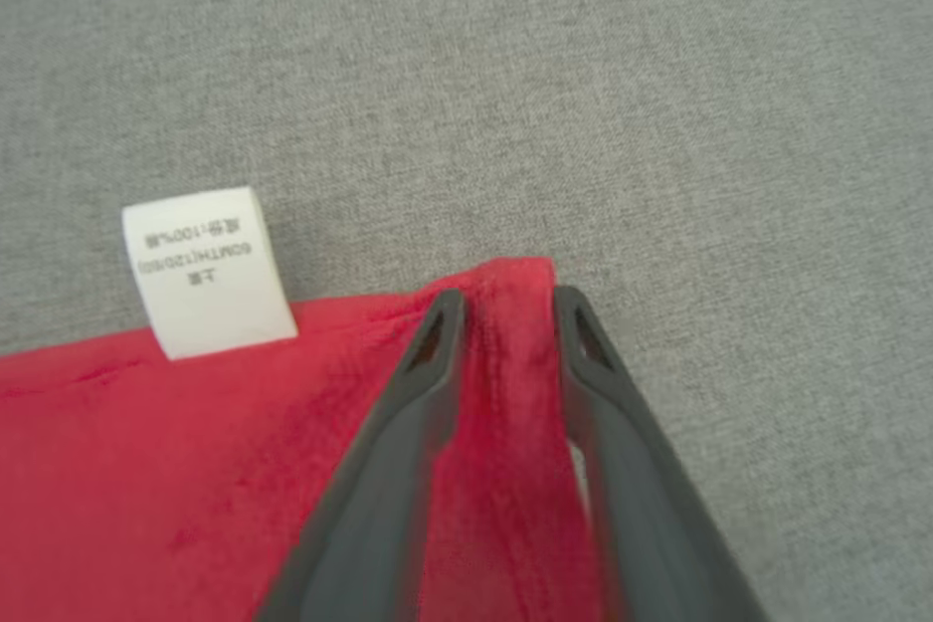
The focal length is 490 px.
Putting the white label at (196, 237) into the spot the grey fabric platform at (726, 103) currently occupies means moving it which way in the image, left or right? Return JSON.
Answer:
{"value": "right"}
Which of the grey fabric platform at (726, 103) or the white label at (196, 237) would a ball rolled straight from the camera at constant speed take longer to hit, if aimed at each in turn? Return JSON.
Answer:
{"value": "the grey fabric platform"}
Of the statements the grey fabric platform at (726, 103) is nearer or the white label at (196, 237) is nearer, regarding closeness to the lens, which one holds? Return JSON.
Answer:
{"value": "the white label is nearer"}
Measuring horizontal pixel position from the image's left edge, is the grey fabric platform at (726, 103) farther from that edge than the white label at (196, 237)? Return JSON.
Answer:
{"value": "yes"}
